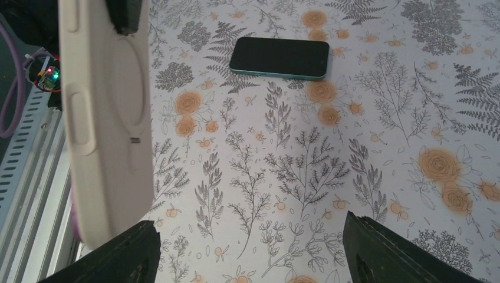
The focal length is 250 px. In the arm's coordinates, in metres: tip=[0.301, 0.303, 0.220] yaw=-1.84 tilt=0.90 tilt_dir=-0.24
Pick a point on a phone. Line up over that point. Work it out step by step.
Phone: at (271, 57)
Spot straight below the gripper: (267, 256)
Offset right in the image: about 0.013 m
Offset up in the image: about 0.277 m
Image right, in the arm's axes = (cos(yaw), sin(yaw)) = (cos(-1.84), sin(-1.84)) = (-0.266, -0.964)
Image up, in the arm's axes = (-sin(yaw), cos(yaw)) = (0.964, -0.266)
Move = offset right * image right + offset up * image up = 0.013 * (-0.266, -0.964) + 0.277 * (0.964, -0.266) = (0.264, -0.086) m
New position = tip + move = (0.301, 0.303) + (0.264, -0.086) = (0.565, 0.217) m
Distance to move = sqrt(0.264^2 + (-0.086)^2) = 0.278 m
Lined up already (within 0.02 m)? 0.278 >= 0.02, so no
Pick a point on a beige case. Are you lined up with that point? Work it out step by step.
Beige case: at (105, 72)
Spot straight below the gripper: (267, 256)
Offset right in the image: about -0.059 m
Offset up in the image: about 0.059 m
Image right, in the arm's axes = (cos(yaw), sin(yaw)) = (cos(-1.84), sin(-1.84)) = (-0.266, -0.964)
Image up, in the arm's axes = (-sin(yaw), cos(yaw)) = (0.964, -0.266)
Move = offset right * image right + offset up * image up = -0.059 * (-0.266, -0.964) + 0.059 * (0.964, -0.266) = (0.073, 0.041) m
New position = tip + move = (0.301, 0.303) + (0.073, 0.041) = (0.374, 0.344) m
Distance to move = sqrt(0.073^2 + 0.041^2) = 0.084 m
Lined up (within 0.02 m)? 0.084 >= 0.02, so no
